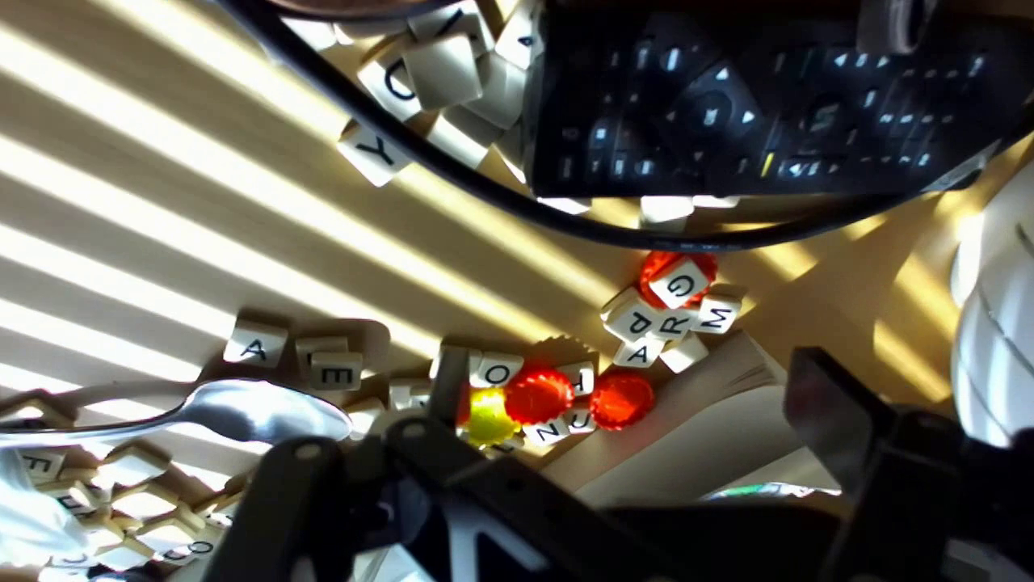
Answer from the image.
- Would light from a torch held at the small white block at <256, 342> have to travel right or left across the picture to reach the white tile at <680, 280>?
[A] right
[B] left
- A
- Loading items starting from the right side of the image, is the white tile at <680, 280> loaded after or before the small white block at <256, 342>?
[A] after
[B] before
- B
